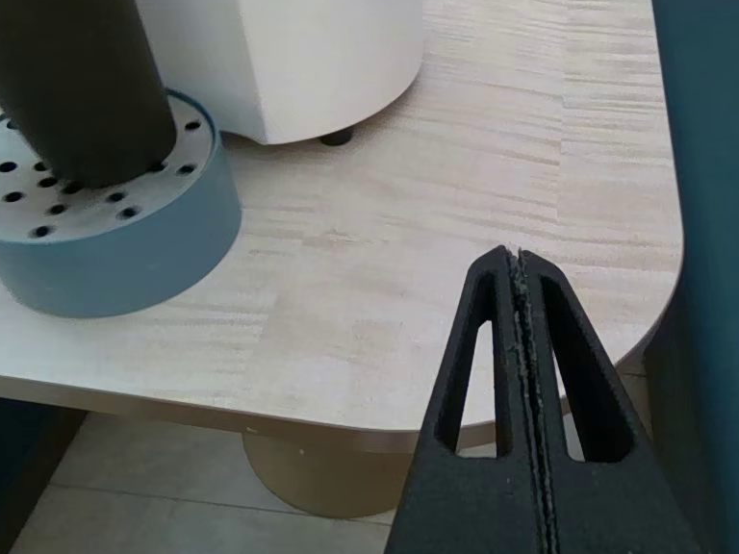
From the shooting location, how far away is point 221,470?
1025 millimetres

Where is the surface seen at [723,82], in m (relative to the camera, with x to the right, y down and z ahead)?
(0.444, -0.247, 0.731)

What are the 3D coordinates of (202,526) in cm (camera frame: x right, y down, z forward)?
(-25.1, 38.1, 97.3)

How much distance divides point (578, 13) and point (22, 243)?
0.381 meters

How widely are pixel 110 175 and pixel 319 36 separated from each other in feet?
0.396

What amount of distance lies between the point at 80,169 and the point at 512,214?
0.646ft

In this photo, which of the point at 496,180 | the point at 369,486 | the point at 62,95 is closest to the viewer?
the point at 62,95

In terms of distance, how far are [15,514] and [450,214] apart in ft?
2.924

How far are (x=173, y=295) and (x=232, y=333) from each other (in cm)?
3.7

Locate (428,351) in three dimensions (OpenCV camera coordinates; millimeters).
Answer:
(26, 32, 263)

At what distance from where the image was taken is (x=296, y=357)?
271 mm

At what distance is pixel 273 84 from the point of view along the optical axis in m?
0.330

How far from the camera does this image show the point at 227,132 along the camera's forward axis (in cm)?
35.4

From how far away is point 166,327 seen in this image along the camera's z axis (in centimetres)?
29.1

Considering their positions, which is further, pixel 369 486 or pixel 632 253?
pixel 369 486

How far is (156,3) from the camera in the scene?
0.304 meters

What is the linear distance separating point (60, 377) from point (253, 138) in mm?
155

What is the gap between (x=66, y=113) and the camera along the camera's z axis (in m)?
0.265

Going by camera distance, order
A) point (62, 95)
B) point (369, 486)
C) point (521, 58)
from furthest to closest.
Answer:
point (369, 486) → point (521, 58) → point (62, 95)

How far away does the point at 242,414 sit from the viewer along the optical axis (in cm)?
25.6

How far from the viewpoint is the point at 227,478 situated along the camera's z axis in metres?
1.020

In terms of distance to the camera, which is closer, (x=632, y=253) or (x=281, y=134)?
(x=632, y=253)

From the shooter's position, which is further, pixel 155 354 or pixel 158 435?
pixel 158 435
